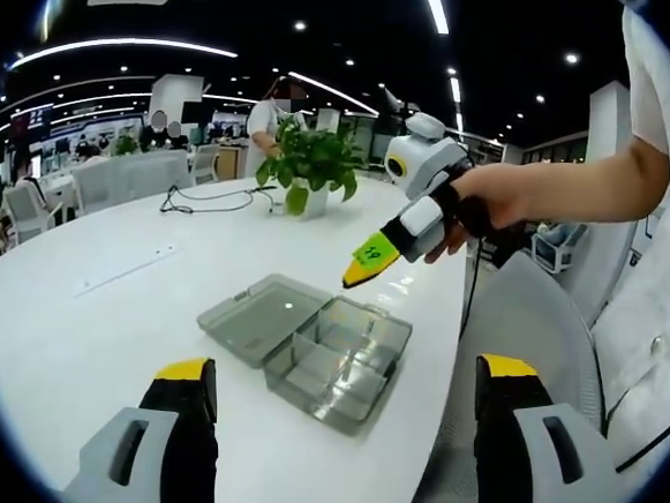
Input: depth of the spot at x=353, y=297
[mm] A rough figure will do. Digits only.
Output: 417
Input: the depth at the spot at x=415, y=372 (mm)? A rough figure will do. Digits only.
Output: 276
Input: Need the farther of the spot at x=271, y=330 and the spot at x=472, y=139 from the camera.
Output: spot at x=472, y=139
Input: Looking at this photo, what's the depth of the spot at x=303, y=367 (mm)? A rough figure will do. Digits only.
Output: 267
